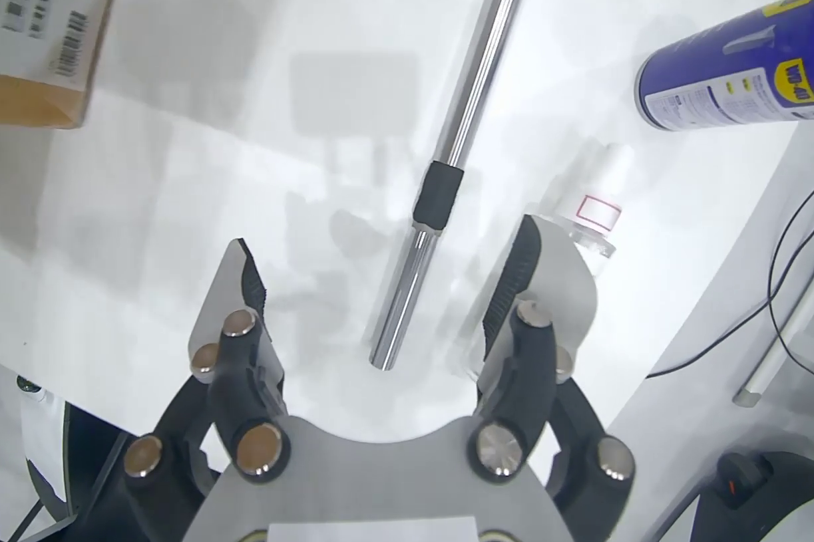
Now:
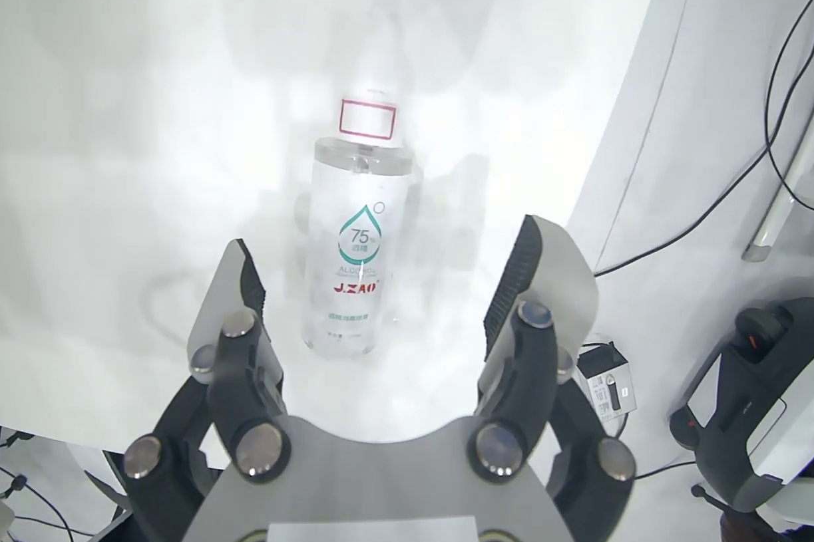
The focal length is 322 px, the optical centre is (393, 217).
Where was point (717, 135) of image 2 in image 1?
[727, 276]
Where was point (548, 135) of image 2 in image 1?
[680, 257]
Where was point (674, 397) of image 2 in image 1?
[646, 534]
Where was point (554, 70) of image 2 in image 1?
[695, 211]
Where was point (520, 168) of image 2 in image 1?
[655, 277]
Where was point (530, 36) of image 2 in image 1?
[686, 184]
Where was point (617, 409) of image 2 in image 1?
hidden
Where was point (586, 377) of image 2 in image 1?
hidden
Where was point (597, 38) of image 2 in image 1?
[726, 197]
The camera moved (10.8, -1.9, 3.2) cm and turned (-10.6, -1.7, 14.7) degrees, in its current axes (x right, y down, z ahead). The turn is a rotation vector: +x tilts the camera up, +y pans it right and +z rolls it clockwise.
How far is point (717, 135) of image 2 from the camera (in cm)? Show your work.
Same point in image 1: (727, 276)
Lens distortion: too large to triangulate
Estimated depth ≈ 76.8 cm
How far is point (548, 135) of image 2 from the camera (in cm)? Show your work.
Same point in image 1: (680, 257)
Lens distortion: too large to triangulate
Estimated depth ≈ 15.2 cm
